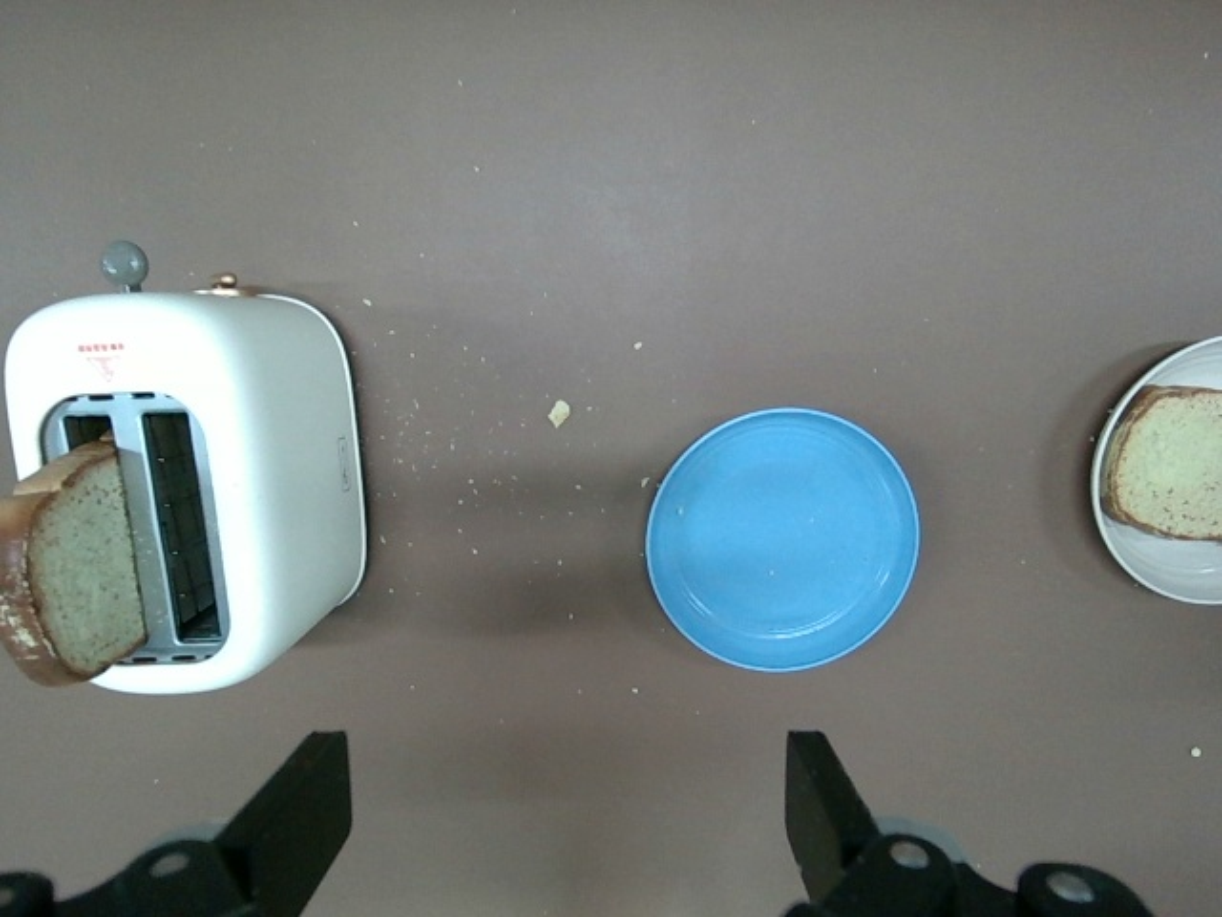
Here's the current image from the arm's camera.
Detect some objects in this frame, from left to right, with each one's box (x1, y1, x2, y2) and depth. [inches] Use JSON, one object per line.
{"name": "bread slice", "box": [0, 441, 147, 684], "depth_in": 13.8}
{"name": "white toaster", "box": [4, 273, 367, 693], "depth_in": 15.2}
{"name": "blue plate", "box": [645, 409, 918, 672], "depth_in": 21.9}
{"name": "white plate", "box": [1090, 338, 1222, 604], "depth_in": 21.8}
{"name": "bread slice", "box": [1102, 386, 1222, 541], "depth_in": 20.7}

